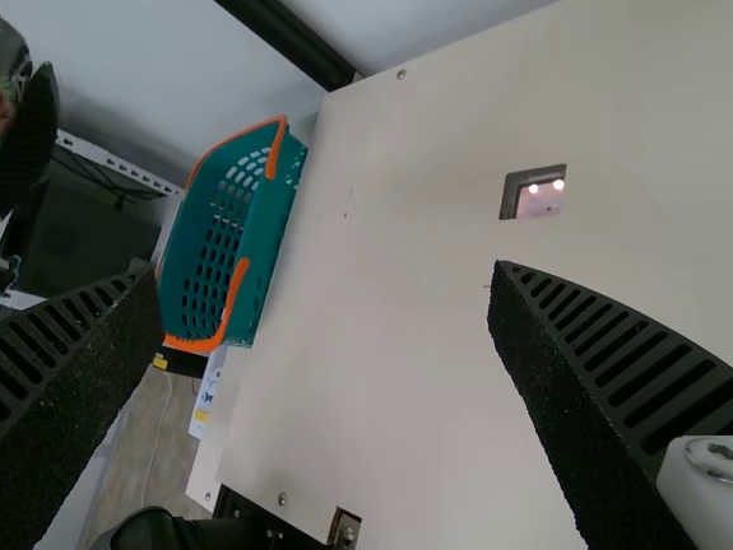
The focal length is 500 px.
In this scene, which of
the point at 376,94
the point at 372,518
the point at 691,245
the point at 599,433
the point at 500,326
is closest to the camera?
the point at 599,433

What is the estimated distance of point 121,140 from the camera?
4.439ft

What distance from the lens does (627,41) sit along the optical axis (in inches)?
18.21

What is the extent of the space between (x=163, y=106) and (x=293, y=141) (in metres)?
0.499

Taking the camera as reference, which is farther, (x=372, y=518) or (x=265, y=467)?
(x=265, y=467)

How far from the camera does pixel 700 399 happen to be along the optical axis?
7.0 cm

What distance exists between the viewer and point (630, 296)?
0.388 meters

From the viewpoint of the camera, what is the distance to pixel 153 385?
8.184 feet

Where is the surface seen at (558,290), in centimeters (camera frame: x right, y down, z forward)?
(3.8, 0.3, 10.0)

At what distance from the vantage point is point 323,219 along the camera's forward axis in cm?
70.0

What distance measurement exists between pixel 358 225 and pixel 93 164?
1.002 m

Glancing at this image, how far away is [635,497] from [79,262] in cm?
133.0

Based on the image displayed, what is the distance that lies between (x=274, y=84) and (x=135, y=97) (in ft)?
1.234

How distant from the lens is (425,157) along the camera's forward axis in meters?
0.598

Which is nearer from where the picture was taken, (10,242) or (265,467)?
(265,467)

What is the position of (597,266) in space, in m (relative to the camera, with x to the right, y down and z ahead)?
(0.189, -0.007, 0.413)

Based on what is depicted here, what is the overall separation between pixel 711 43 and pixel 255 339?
0.609 m

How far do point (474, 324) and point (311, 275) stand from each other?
27.2 centimetres

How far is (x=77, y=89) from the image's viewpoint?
112.3 centimetres

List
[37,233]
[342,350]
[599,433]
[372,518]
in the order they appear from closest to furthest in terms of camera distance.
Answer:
1. [599,433]
2. [372,518]
3. [342,350]
4. [37,233]

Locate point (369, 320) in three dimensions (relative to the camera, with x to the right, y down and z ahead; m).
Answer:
(0.003, 0.052, 0.575)

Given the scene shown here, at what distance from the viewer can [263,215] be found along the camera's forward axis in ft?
2.395

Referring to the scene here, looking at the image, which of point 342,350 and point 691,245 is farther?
point 342,350
